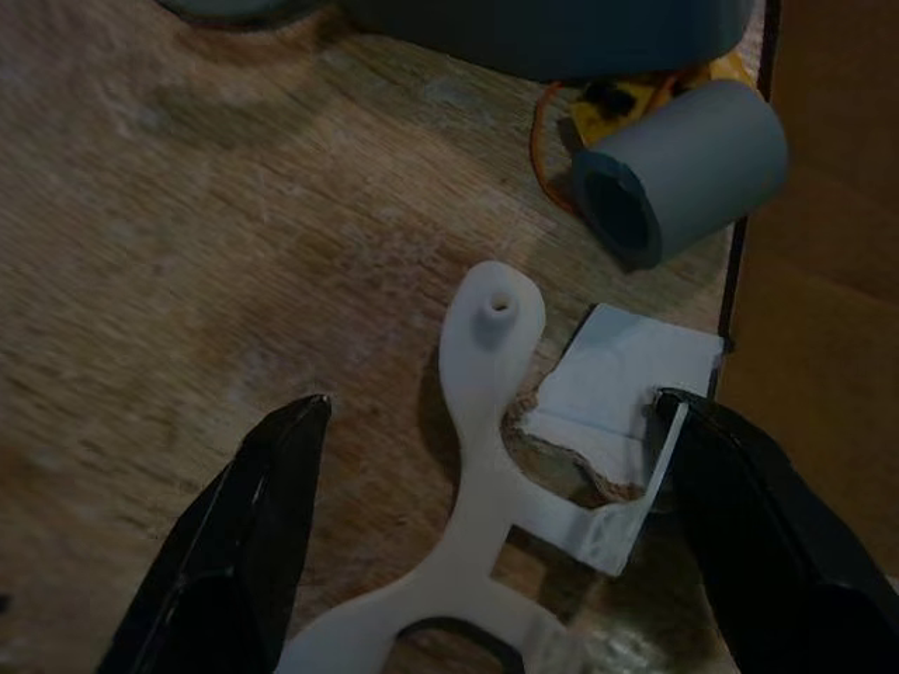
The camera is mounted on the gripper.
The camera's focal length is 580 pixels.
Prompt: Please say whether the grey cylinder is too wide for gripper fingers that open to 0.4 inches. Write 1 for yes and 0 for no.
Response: 1

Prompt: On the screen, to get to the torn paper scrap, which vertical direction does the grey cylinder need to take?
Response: down

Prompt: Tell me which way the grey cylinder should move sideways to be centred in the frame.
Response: left

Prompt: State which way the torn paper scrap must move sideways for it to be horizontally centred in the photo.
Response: left

